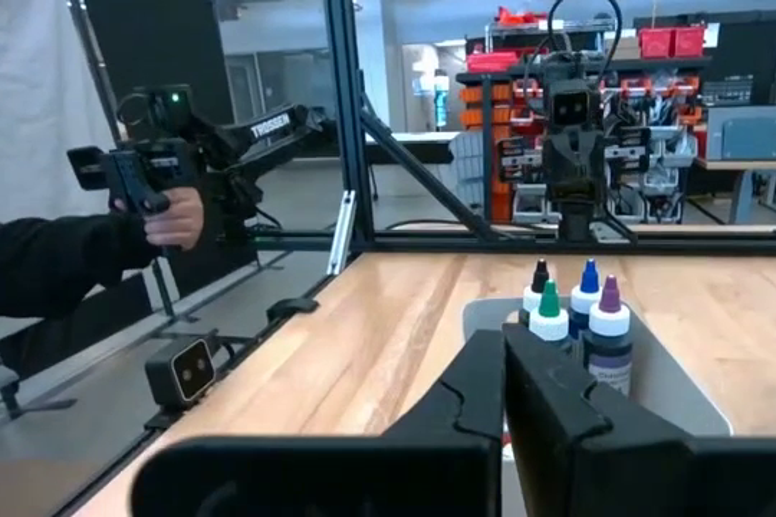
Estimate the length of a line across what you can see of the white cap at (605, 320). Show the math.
Real size ≈ 2.7 cm
Edges: (589, 320), (630, 320)
Size in pixels = 630 - 589 = 41 px
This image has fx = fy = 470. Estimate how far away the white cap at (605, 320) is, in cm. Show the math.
Depth = focal length · real size / size in pixels = 470 · 2.7 / 41 = 31.0 cm
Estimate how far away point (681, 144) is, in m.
2.119
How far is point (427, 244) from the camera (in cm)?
78.9
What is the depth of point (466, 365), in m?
0.081
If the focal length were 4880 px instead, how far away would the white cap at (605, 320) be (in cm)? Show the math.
Depth = focal length · real size / size in pixels = 4880 · 2.7 / 41 = 321.4 cm
